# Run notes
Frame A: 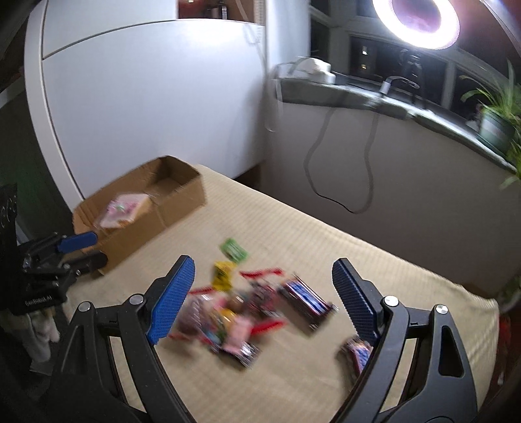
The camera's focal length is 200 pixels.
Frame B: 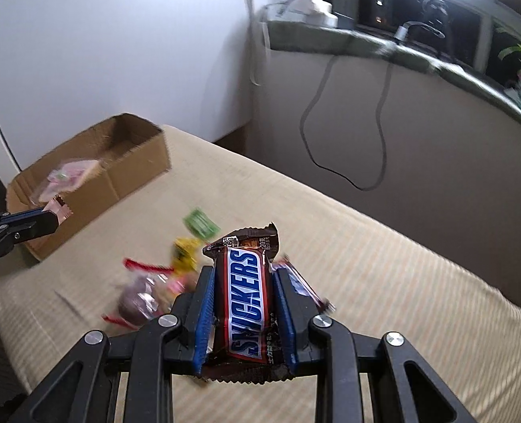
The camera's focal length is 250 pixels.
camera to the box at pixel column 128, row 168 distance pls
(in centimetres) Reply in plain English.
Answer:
28.5 cm, roughly.
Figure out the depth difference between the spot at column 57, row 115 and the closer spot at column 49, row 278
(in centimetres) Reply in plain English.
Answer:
Looks like 7.4 cm.
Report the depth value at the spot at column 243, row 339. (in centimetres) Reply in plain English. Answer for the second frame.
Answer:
I'd say 8.5 cm.
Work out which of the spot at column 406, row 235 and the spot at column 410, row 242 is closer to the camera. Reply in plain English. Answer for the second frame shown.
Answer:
The spot at column 410, row 242, I think.
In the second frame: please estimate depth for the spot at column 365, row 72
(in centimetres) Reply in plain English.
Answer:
It's about 42.9 cm away.
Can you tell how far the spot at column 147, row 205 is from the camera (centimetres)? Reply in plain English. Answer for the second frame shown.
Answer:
30.1 cm.
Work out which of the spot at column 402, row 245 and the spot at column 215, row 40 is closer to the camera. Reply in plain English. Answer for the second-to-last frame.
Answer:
The closer one is the spot at column 215, row 40.
